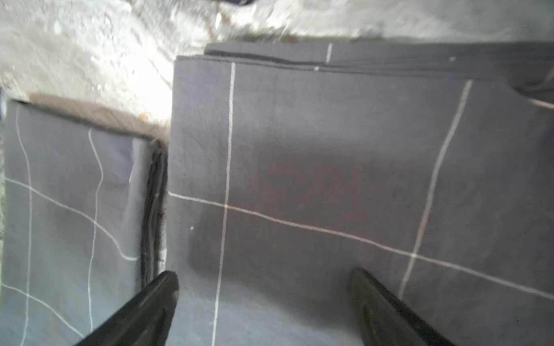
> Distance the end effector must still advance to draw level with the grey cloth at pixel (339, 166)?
1.7cm
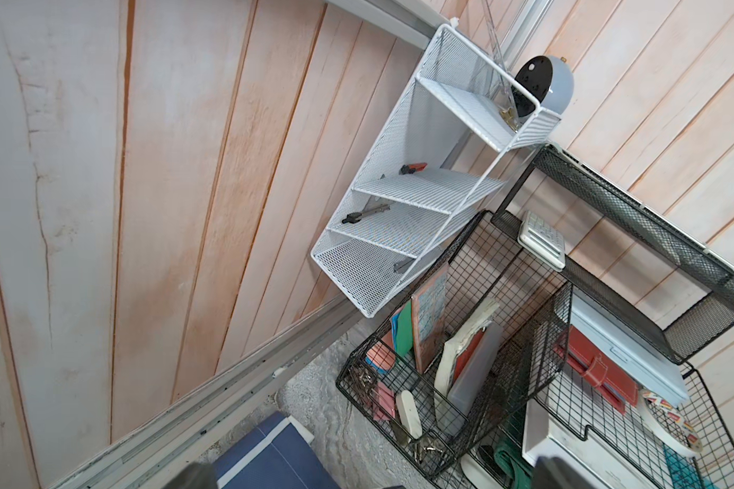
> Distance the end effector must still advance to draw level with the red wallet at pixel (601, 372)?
26.8cm
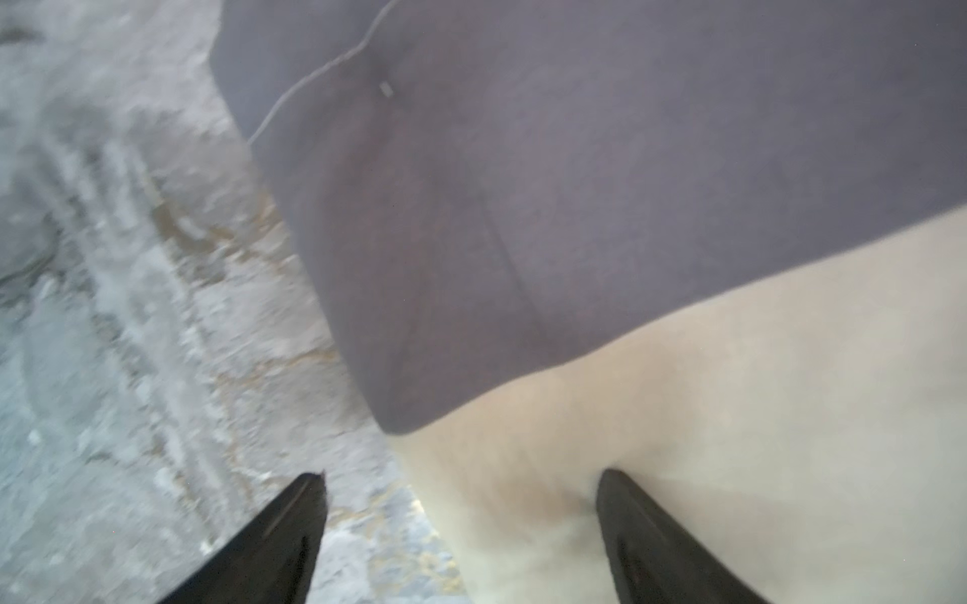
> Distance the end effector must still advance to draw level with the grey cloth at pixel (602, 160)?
2.4cm
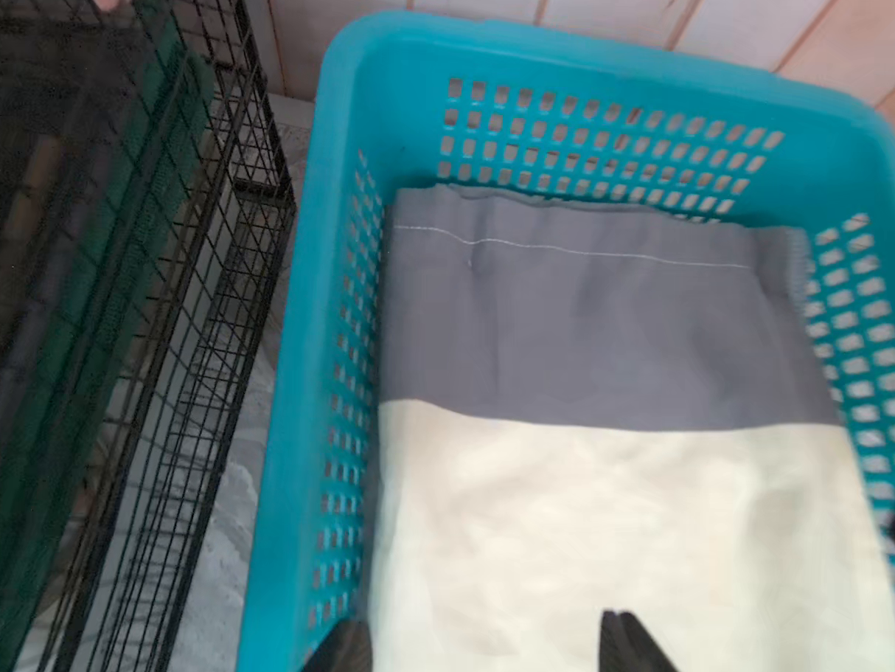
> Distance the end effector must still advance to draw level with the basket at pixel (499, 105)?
16.6cm
